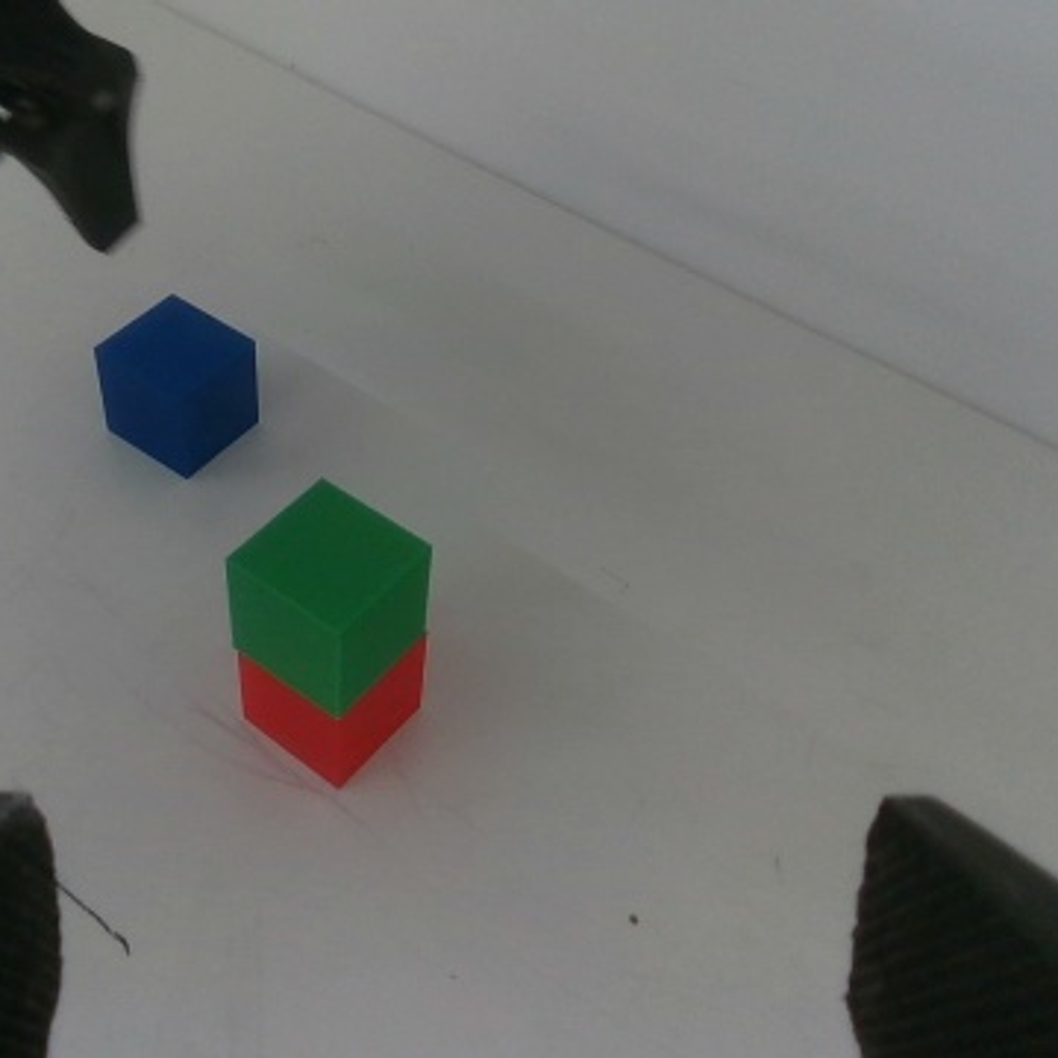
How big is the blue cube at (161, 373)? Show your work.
Real size: about 7.4 cm
Endpoints: (108, 340), (248, 427)
Size in pixels = sqrt((248 - 108)^2 + (427 - 340)^2) = 165 px
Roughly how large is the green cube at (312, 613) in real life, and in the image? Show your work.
Real size: about 6.9 cm
Endpoints: (272, 670), (383, 515)
Size in pixels = sqrt((383 - 272)^2 + (670 - 515)^2) = 191 px
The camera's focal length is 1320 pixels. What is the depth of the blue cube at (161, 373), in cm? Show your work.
Depth = focal length * real size / size in pixels = 1320 * 7.4 / 165 = 59.2 cm
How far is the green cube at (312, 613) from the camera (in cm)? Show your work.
Depth = focal length * real size / size in pixels = 1320 * 6.9 / 191 = 47.7 cm
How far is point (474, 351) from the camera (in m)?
0.680
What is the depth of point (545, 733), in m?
0.529
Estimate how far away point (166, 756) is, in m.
0.510
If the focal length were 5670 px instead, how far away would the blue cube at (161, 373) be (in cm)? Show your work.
Depth = focal length * real size / size in pixels = 5670 * 7.4 / 165 = 254.3 cm
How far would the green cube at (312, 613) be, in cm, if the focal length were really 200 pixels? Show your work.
Depth = focal length * real size / size in pixels = 200 * 6.9 / 191 = 7.2 cm
